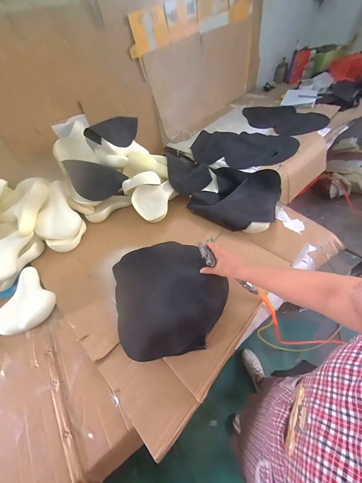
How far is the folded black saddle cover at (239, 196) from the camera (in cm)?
88.0
